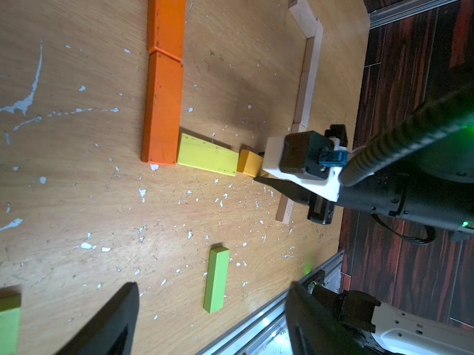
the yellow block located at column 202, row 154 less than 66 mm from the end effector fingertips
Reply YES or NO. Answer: NO
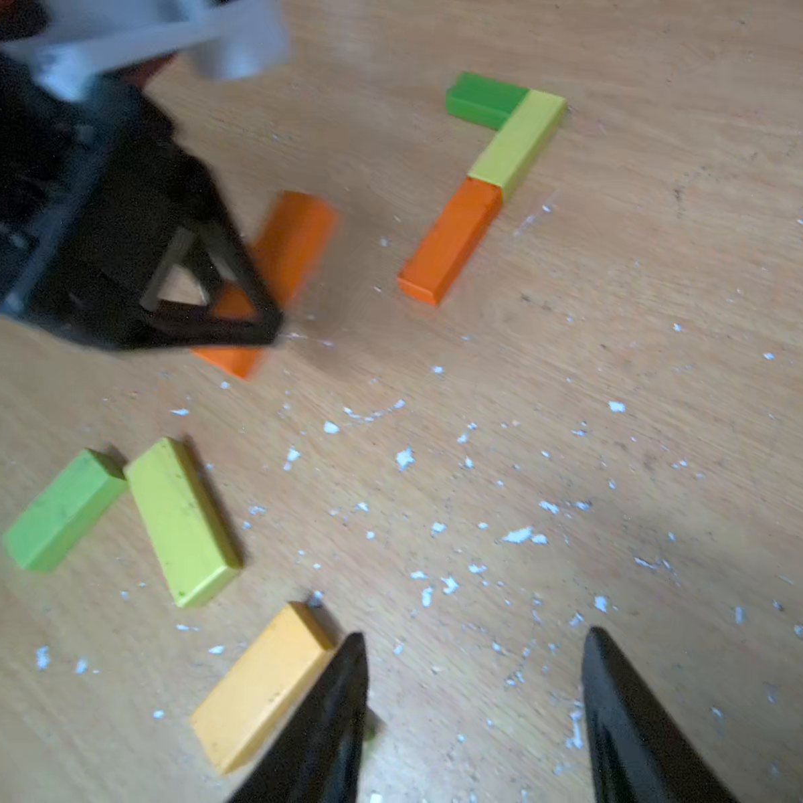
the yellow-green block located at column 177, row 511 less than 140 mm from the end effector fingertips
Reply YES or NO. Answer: NO
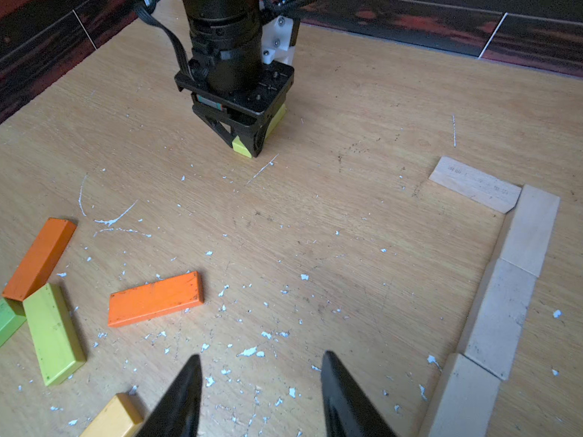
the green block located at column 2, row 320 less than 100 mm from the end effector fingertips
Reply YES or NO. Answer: NO
